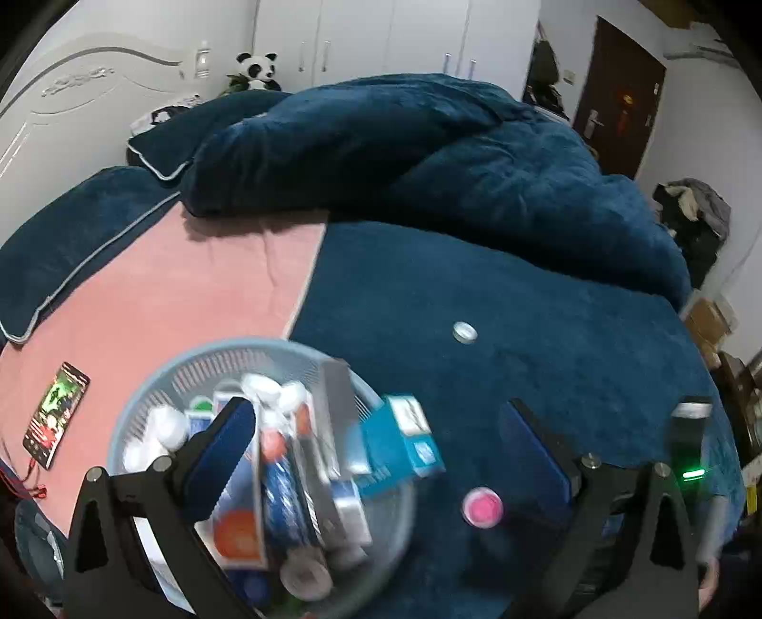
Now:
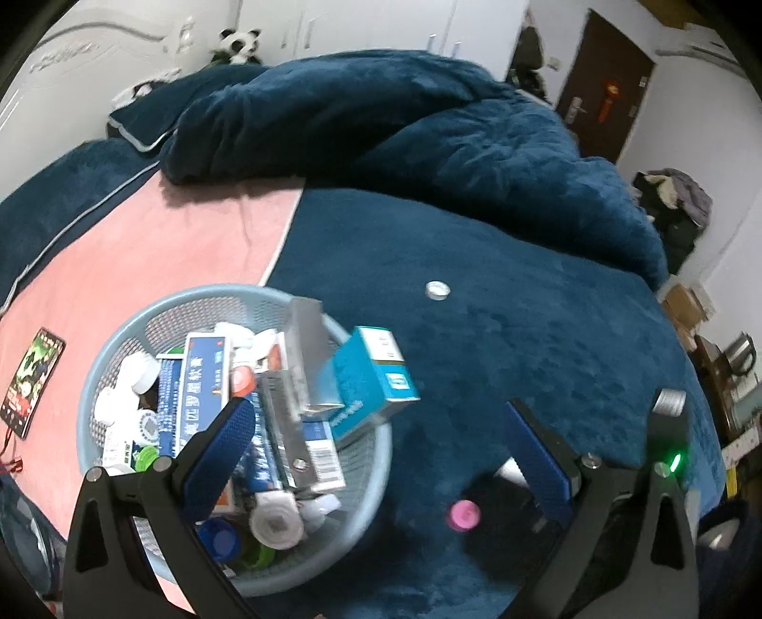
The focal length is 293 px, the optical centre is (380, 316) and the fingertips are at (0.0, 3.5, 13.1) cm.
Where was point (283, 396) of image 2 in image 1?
[312, 460]
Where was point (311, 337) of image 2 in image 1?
[338, 399]
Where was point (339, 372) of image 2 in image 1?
[368, 438]
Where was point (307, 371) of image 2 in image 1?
[336, 436]
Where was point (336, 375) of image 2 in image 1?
[364, 440]
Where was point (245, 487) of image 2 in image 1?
[276, 544]
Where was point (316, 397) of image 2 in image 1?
[344, 461]
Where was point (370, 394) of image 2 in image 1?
[399, 465]
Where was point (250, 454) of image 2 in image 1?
[279, 512]
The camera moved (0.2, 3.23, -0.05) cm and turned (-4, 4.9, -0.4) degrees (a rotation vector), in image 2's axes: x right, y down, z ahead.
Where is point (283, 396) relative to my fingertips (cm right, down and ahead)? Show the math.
Match in image 1: (312, 460)
Lens distortion: too large to triangulate
Depth ≈ 17.8 cm
Right of the camera ≈ -6.3 cm
Down from the camera ≈ 5.2 cm
Offset = (right, down, depth) - fingertips = (-6.3, 5.2, 17.8) - (0.0, 3.5, 13.1) = (-6.3, 1.7, 4.7) cm
Between the fingers? no
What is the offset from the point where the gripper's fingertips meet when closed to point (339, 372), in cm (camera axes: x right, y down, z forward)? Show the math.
Match in image 1: (368, 438)
Lens distortion: too large to triangulate
Depth ≈ 19.3 cm
Right of the camera = (x - centre x) * depth / focal length = (339 - 380) * 19.3 / 293 = -2.7 cm
Down from the camera = (y - centre y) * depth / focal length = (372 - 316) * 19.3 / 293 = 3.7 cm
Offset = (right, down, depth) - fingertips = (-2.7, 3.7, 19.3) - (0.0, 3.5, 13.1) = (-2.7, 0.2, 6.2) cm
Between the fingers? no
